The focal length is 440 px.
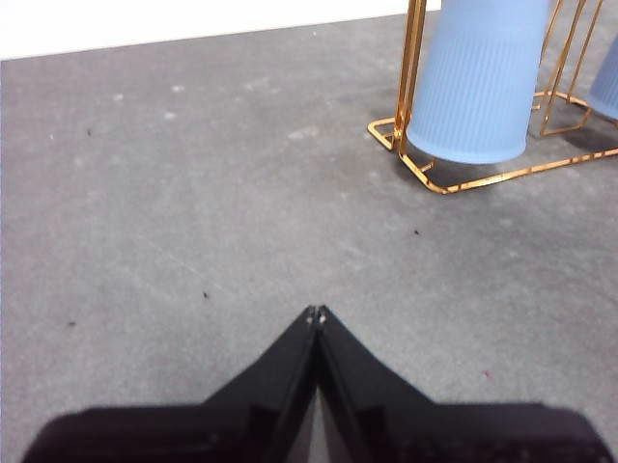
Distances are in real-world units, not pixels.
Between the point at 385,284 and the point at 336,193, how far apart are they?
100mm

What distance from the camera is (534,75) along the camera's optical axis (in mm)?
270

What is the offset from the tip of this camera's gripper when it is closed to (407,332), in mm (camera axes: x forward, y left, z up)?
(106, -49, -28)

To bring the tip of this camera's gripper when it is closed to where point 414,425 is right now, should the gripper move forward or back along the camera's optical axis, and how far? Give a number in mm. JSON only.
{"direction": "back", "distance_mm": 79}

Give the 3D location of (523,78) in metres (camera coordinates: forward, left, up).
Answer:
(0.263, -0.124, 0.092)

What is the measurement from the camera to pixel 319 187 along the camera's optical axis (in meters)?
0.35

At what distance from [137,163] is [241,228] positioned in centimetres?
13.2

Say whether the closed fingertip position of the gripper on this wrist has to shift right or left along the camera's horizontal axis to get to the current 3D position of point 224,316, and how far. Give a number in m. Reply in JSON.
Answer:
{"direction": "left", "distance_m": 0.052}

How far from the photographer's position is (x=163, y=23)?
2.093 feet

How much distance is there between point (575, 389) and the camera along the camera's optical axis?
212 millimetres

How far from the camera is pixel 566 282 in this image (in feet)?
0.87

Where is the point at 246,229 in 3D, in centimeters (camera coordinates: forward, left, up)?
(30.7, 4.9, 0.2)

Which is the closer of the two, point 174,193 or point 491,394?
point 491,394

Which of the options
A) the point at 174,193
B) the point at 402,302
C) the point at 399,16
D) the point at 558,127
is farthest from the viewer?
the point at 399,16

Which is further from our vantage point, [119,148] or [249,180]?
[119,148]

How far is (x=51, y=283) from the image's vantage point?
26.8 centimetres

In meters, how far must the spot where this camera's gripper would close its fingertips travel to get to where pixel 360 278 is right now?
0.14

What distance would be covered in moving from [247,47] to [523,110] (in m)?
0.44

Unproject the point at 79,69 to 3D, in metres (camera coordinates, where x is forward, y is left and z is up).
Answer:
(0.549, 0.295, 0.202)

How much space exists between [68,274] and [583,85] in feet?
1.81

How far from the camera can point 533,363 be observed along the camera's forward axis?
223mm

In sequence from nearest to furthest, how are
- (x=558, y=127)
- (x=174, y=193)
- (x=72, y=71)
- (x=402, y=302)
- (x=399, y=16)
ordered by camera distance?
(x=402, y=302) → (x=174, y=193) → (x=558, y=127) → (x=72, y=71) → (x=399, y=16)

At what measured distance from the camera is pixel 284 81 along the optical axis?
516 millimetres

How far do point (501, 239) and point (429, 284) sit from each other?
70 millimetres

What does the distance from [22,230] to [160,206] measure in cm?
9.3

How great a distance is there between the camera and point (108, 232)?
30.5 cm
